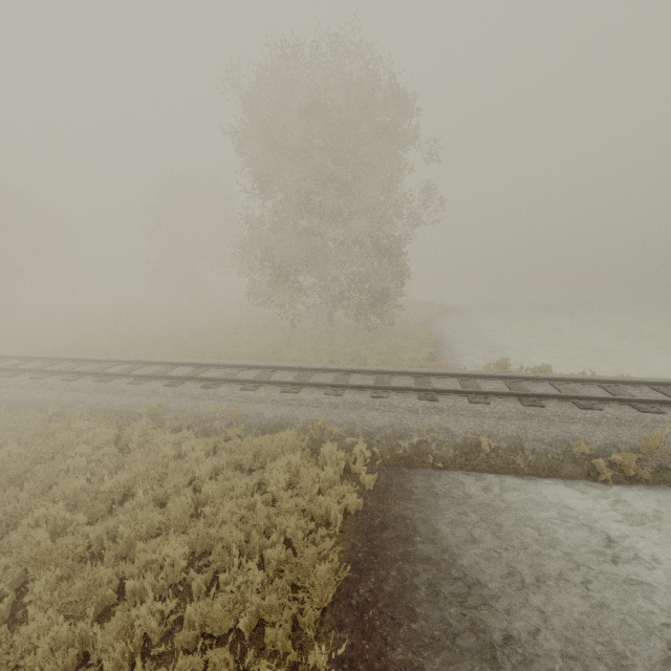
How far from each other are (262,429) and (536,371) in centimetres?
1065

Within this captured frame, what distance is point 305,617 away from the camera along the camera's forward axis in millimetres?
4328

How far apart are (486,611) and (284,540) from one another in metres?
3.18

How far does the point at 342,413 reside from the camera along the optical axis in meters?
9.34

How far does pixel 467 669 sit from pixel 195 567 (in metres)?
3.94

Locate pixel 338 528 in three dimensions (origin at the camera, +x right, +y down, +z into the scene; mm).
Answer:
(46, 3372, 5848)

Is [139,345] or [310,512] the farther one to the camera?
[139,345]

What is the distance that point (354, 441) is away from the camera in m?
8.37

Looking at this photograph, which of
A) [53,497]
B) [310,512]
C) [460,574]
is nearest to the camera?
[460,574]

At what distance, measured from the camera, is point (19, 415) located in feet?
32.7

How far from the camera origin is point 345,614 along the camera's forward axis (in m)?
4.52

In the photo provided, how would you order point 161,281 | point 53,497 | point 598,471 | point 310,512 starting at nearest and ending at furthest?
point 310,512 → point 53,497 → point 598,471 → point 161,281

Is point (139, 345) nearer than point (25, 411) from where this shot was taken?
No

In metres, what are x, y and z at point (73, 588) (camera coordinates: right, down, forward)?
(-3.37, 3.26, 4.32)

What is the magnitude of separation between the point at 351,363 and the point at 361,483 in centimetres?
789

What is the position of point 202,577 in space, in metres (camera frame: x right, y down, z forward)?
(-1.91, 3.49, 4.84)

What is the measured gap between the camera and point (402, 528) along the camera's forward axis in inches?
236

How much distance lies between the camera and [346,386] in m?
10.6

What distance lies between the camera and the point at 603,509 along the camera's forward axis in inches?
259

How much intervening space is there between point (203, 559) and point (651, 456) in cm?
931

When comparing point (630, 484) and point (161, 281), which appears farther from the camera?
point (161, 281)

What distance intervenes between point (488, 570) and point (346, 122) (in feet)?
56.5
